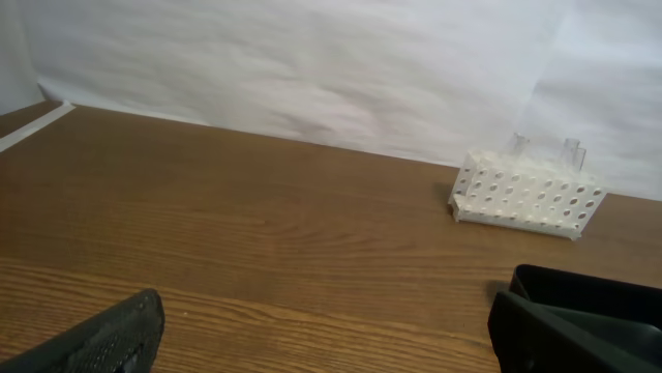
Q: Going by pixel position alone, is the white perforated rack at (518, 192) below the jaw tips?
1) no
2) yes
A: 1
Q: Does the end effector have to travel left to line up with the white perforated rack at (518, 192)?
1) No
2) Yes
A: 1
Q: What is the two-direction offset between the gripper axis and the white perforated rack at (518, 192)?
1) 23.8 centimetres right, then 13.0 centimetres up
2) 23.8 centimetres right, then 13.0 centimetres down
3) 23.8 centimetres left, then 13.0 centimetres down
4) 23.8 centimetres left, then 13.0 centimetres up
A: 2
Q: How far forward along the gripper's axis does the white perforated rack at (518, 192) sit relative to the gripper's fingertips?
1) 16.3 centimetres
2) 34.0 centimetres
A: 2
